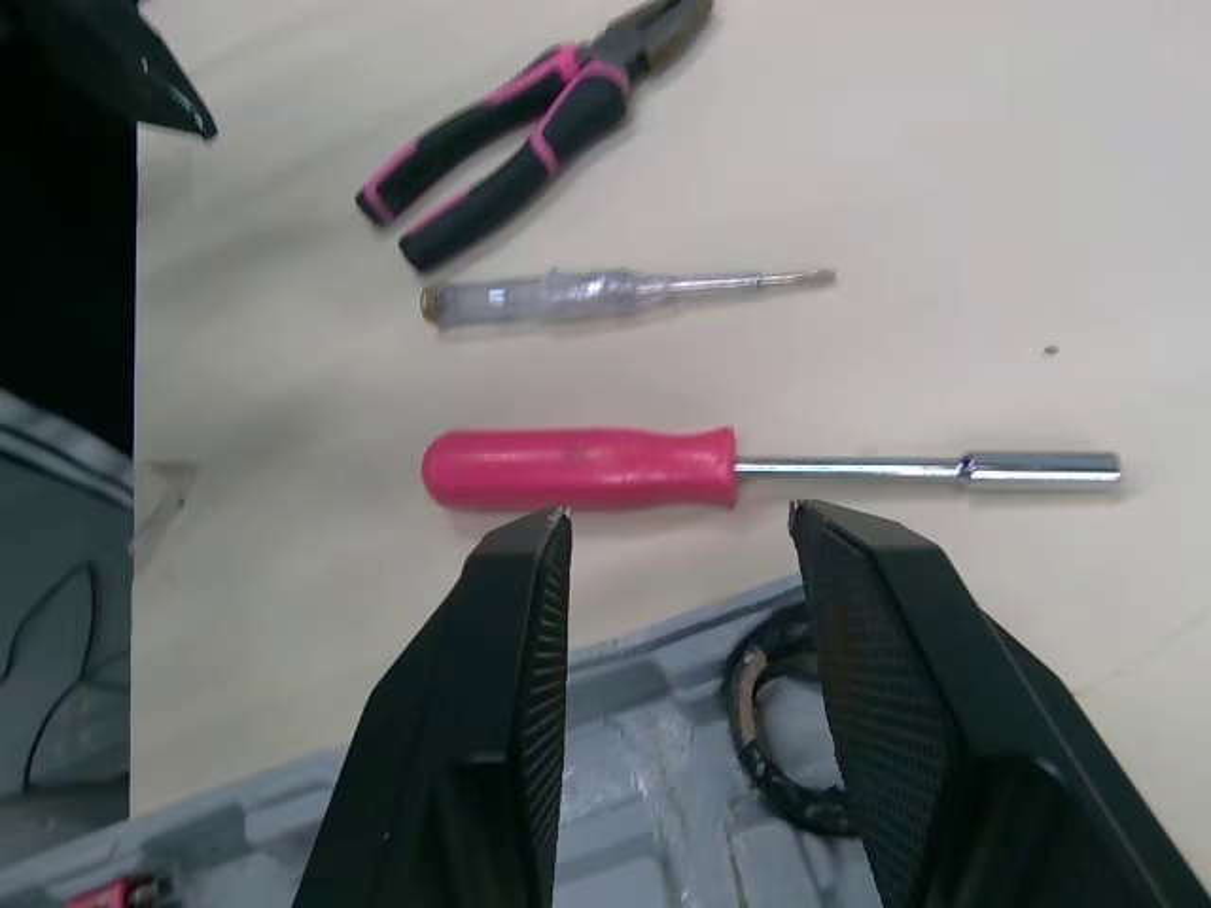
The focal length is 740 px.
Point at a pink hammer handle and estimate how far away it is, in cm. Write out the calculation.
Pixel: (532, 468)
Opposite edges: (422, 470), (733, 467)
Size in the image = √((733 − 422)² + (470 − 467)²) = 311 px
Real size ≈ 8.8 cm
Depth = focal length × real size ÷ size in the image = 740 × 8.8 ÷ 311 = 20.9 cm
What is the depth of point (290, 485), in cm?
24.9
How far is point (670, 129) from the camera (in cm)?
28.7
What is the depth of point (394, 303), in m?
0.277
